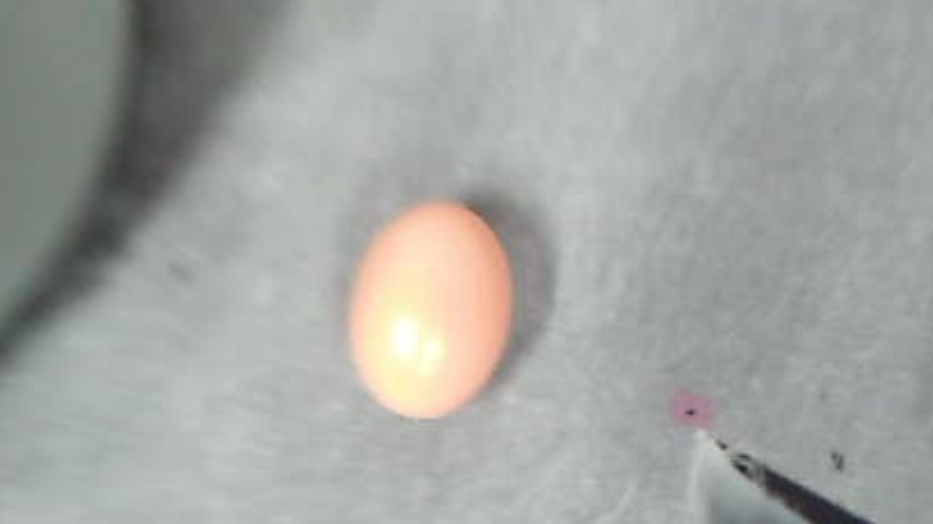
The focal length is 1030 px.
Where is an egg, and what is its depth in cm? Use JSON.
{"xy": [433, 278], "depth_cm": 26.9}
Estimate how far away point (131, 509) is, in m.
0.310
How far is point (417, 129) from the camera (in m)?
0.322
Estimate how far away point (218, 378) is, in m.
0.315
